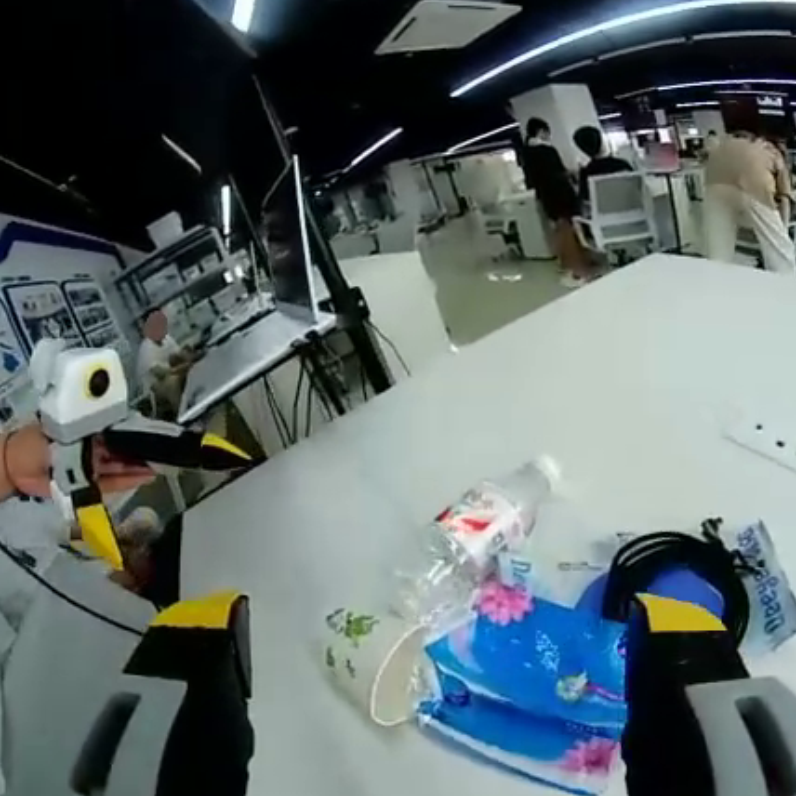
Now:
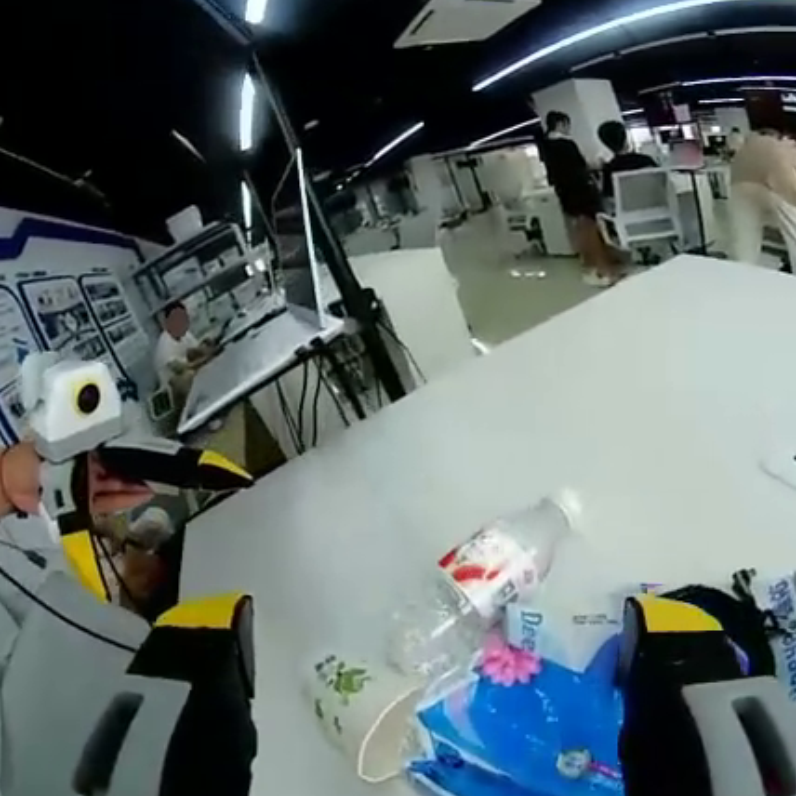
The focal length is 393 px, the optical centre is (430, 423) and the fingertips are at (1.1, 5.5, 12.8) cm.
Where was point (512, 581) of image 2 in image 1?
[502, 532]
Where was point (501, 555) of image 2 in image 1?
[490, 509]
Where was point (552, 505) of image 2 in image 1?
[535, 470]
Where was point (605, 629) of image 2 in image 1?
[588, 574]
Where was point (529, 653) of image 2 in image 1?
[521, 593]
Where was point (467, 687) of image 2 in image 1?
[467, 625]
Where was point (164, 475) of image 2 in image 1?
[167, 456]
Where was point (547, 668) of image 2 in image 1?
[539, 606]
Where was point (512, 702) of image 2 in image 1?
[509, 638]
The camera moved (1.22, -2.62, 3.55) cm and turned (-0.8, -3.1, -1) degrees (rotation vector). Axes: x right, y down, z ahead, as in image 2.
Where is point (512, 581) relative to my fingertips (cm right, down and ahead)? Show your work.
In image 1: (502, 532)
Lens distortion: too large to triangulate
Depth ~ 23.3 cm
Right of the camera ~ 5.2 cm
Down from the camera ~ 10.1 cm
From the fingertips = (right, down, depth) - fingertips = (5.2, 10.1, 23.3) - (1.1, 5.5, 12.8) = (4.1, 4.6, 10.5) cm
Is that point where the fingertips would close? no
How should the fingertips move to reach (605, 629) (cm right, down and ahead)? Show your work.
In image 1: (588, 574)
Lens distortion: too large to triangulate
Depth ~ 20.9 cm
Right of the camera ~ 11.2 cm
Down from the camera ~ 13.2 cm
From the fingertips = (right, down, depth) - fingertips = (11.2, 13.2, 20.9) - (1.1, 5.5, 12.8) = (10.1, 7.7, 8.1) cm
Is that point where the fingertips would close? no
